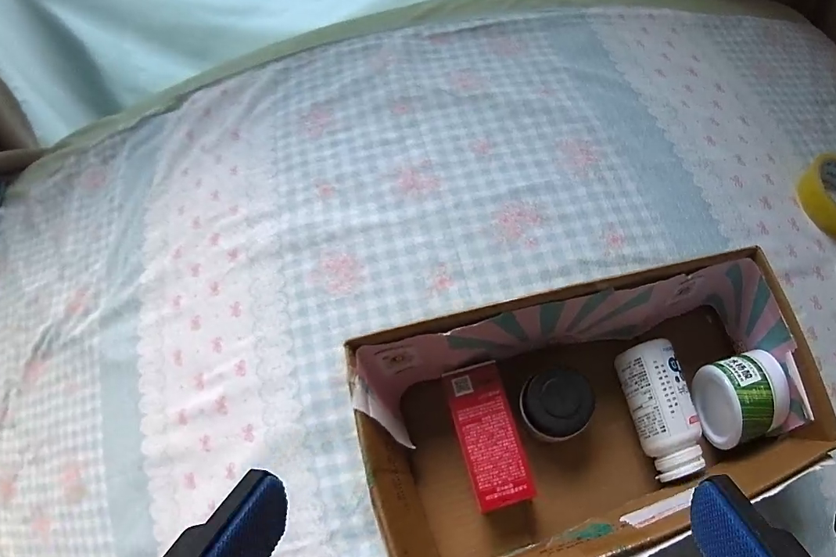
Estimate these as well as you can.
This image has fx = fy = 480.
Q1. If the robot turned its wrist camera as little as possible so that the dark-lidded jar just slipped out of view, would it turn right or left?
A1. left

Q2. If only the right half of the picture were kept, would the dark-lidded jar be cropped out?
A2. no

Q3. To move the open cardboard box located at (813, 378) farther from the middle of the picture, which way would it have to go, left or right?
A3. right

